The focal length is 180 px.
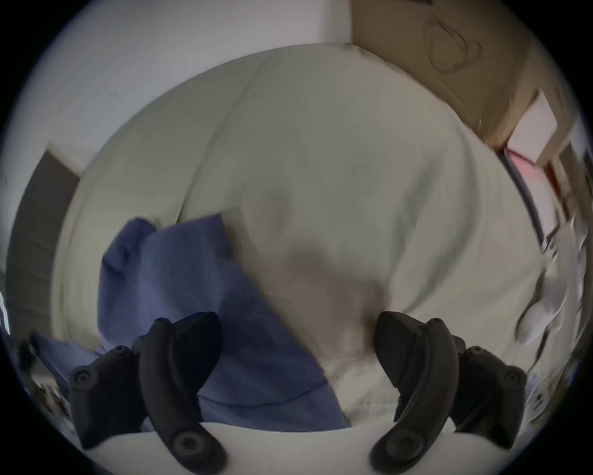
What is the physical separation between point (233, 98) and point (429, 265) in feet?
0.95

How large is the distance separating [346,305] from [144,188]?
227mm

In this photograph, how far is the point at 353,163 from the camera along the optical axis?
0.12 metres

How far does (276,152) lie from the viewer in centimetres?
13.0

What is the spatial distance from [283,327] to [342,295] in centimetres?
3.6

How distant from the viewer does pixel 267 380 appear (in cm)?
7.8

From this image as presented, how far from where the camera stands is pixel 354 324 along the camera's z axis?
85 mm

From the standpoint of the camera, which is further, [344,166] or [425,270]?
[344,166]

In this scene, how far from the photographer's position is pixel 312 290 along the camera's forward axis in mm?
93

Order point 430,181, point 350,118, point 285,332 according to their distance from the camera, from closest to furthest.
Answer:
point 285,332
point 430,181
point 350,118

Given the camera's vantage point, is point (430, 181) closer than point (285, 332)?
No

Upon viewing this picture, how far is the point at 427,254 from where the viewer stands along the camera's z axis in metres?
0.09

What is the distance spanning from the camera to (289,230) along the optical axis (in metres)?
0.11

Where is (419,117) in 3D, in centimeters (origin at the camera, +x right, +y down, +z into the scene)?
(14.0, -13.7, 13.5)

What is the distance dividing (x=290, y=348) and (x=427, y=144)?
0.20 m

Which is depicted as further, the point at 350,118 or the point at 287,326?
the point at 350,118

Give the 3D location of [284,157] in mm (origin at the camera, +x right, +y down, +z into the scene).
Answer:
(-9, -62, 126)

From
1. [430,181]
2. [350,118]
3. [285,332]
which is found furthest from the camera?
[350,118]

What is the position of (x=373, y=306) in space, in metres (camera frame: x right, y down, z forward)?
(0.043, 0.038, 0.087)

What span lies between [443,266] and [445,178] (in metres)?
0.08

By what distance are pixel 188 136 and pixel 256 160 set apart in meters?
0.12

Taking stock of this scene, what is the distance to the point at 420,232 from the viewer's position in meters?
0.10

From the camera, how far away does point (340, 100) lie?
15.0 centimetres
